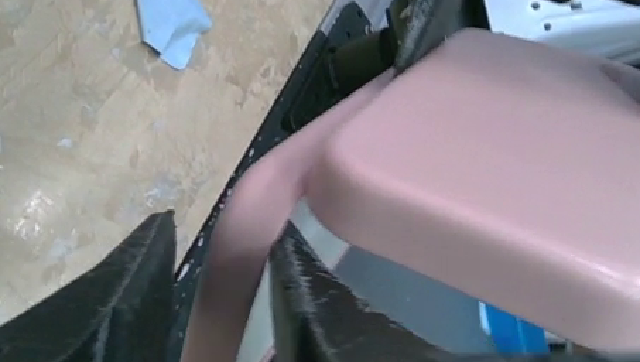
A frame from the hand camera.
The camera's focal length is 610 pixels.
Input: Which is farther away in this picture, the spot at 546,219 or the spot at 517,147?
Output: The spot at 517,147
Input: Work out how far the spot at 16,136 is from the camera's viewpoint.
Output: 31.7 cm
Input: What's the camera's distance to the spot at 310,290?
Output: 10.1 cm
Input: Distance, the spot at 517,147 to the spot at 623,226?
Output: 3.0 cm
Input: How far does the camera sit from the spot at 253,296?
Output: 13.5 cm
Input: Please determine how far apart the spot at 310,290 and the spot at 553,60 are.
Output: 14.2 cm
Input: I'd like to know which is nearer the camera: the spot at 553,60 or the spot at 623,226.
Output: The spot at 623,226
